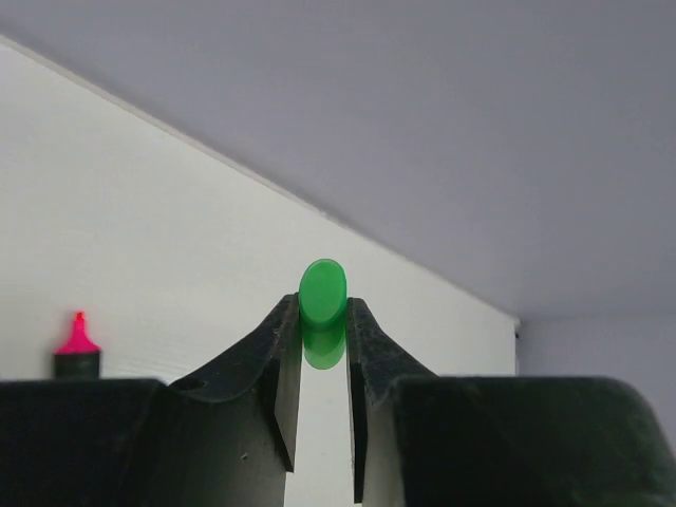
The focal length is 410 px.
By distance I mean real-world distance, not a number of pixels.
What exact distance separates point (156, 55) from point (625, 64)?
0.287 m

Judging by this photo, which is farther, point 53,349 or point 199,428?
point 53,349

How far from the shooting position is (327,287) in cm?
13.4

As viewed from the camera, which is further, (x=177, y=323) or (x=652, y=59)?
(x=177, y=323)

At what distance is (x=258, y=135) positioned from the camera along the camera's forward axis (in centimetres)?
34.3

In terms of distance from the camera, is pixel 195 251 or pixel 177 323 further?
pixel 195 251

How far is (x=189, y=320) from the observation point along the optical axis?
1.092 ft

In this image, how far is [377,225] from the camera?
1.568ft

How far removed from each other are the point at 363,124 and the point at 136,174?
181 mm

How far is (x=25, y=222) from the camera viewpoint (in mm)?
265

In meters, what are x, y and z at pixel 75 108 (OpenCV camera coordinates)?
(-0.193, -0.110, 0.298)

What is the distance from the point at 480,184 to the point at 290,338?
0.308m

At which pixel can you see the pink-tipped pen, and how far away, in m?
(76,349), 0.263 m

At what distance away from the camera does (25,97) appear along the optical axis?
277 mm

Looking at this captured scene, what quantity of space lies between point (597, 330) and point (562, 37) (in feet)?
2.176

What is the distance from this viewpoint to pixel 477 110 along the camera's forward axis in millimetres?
281

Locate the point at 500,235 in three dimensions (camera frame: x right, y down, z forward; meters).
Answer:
(0.177, -0.027, 0.459)

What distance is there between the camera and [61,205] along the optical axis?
0.282 m
